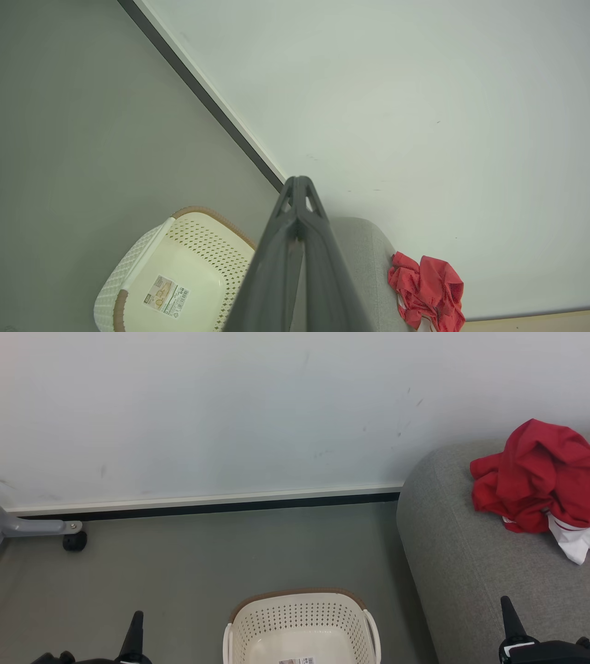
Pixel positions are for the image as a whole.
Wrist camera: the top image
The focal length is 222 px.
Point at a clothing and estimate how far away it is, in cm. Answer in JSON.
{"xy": [429, 288], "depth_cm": 54.4}
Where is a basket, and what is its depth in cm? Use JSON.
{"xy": [185, 258], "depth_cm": 49.6}
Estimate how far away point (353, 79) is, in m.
0.574
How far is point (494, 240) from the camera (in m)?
0.855
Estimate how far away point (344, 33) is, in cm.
51.3
